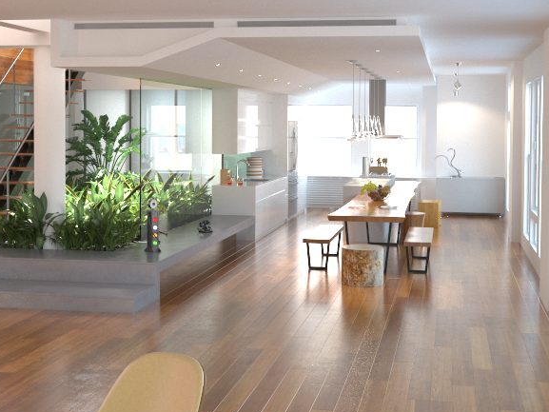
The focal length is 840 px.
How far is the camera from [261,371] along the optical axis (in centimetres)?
606

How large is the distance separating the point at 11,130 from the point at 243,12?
570 cm

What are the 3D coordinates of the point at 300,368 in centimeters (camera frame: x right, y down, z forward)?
(19, 116, 612)

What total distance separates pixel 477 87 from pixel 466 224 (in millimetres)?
3036

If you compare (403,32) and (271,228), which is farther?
(271,228)

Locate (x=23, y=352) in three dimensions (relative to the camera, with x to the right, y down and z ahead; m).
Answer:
(-1.90, 1.10, 6.58)

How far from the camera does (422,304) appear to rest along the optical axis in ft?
27.0

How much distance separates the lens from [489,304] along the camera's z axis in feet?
27.1

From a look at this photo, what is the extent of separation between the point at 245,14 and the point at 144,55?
41.7 inches

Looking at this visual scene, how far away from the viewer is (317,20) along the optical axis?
753 cm

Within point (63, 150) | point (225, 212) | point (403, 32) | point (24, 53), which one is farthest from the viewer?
point (225, 212)

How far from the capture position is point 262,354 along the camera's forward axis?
6501mm

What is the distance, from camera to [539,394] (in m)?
5.52

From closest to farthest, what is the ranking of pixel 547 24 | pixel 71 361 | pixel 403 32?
1. pixel 71 361
2. pixel 403 32
3. pixel 547 24

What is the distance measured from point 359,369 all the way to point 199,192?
645 centimetres

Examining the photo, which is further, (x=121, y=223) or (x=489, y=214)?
(x=489, y=214)

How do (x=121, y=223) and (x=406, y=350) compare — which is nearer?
(x=406, y=350)

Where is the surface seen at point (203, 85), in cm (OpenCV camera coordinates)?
(-98, -166, 1153)

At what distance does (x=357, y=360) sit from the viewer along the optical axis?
249 inches

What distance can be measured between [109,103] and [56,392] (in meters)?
8.61

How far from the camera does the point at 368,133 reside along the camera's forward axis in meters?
11.6

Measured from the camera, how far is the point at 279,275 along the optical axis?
9804 mm

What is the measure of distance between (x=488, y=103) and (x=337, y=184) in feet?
11.5
